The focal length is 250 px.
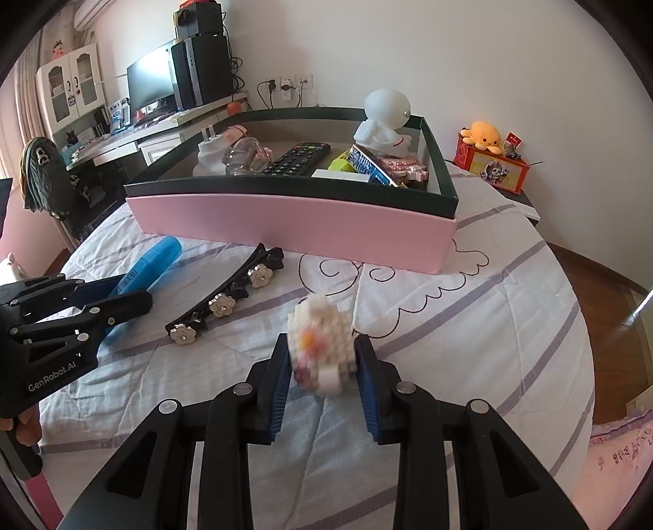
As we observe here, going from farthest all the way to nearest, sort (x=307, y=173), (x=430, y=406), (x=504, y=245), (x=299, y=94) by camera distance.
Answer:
(x=299, y=94) → (x=307, y=173) → (x=504, y=245) → (x=430, y=406)

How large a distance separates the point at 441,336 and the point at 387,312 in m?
0.035

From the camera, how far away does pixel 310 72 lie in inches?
35.69

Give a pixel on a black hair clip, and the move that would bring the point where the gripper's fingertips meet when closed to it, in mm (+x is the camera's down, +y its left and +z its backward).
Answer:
[229,300], offset (-24, 56, -13)

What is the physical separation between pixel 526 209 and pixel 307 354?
116.7 centimetres

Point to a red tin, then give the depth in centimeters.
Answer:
[498,167], 80.9 centimeters

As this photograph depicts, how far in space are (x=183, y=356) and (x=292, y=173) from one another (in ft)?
0.582

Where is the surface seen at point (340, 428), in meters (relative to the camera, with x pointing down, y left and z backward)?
(0.068, -0.008, -0.100)

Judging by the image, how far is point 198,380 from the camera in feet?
0.384

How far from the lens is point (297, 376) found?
0.095 meters

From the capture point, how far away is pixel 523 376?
10.2 centimetres

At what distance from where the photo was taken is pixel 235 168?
0.727 ft

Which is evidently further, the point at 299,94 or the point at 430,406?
the point at 299,94

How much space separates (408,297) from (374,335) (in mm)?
35

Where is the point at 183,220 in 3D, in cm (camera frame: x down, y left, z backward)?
(-4.9, 11.6, -18.4)

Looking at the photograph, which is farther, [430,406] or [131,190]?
[131,190]

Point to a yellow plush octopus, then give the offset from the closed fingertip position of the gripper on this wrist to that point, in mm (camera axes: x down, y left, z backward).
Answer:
(484, 135), offset (-630, -669, -619)

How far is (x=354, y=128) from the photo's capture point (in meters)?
0.299

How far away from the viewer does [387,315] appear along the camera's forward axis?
14.0 cm

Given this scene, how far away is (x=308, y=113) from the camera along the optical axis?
299 mm
